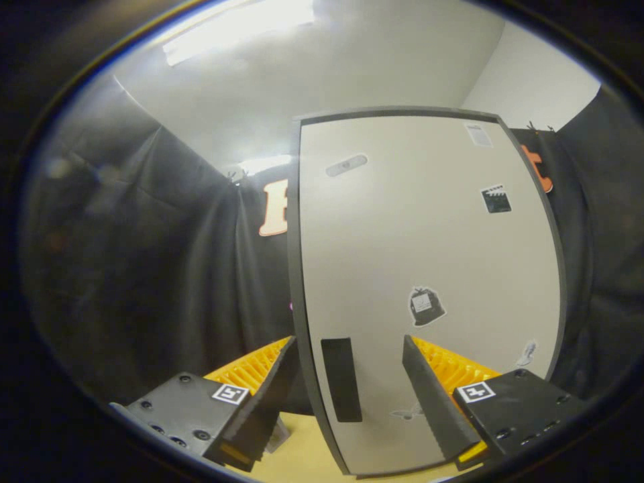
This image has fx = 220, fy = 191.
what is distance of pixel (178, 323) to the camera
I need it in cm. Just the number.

55.3

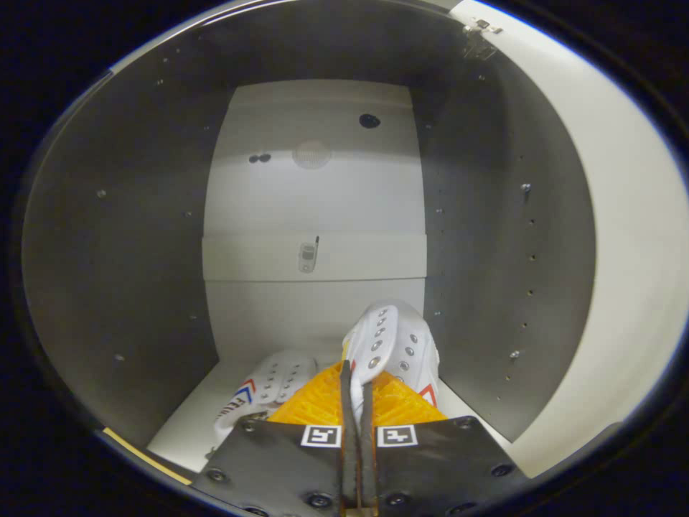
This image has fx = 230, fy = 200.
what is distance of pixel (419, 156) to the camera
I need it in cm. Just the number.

34.6

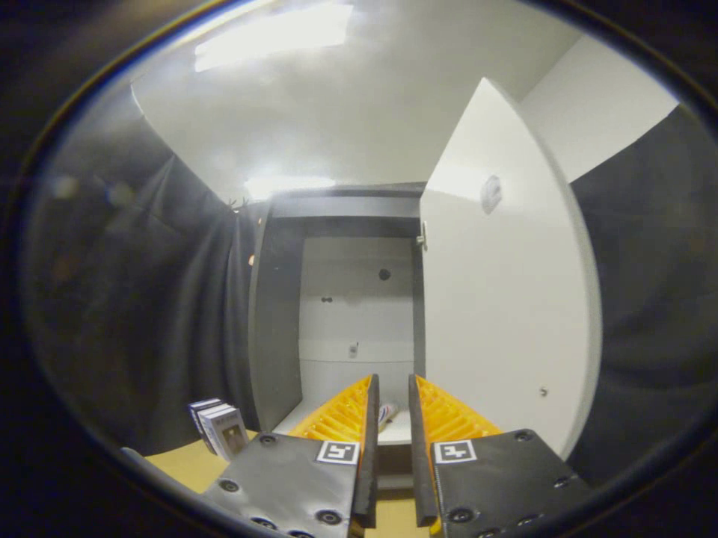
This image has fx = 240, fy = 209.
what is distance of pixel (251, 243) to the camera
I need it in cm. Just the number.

107.3

